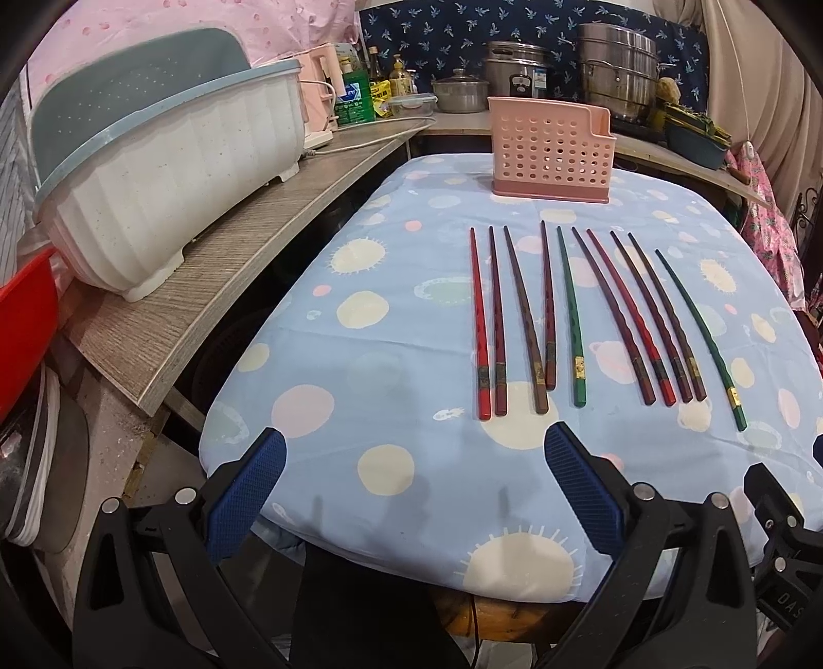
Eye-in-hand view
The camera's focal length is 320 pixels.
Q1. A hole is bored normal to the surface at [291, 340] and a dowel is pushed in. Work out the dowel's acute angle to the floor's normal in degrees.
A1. 0

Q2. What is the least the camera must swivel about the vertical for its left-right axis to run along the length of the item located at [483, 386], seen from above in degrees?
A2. 84

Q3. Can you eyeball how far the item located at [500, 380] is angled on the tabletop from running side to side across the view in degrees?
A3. 81

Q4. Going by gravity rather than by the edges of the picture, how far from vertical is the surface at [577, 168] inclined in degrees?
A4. 0

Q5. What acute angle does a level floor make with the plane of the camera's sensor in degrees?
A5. 43

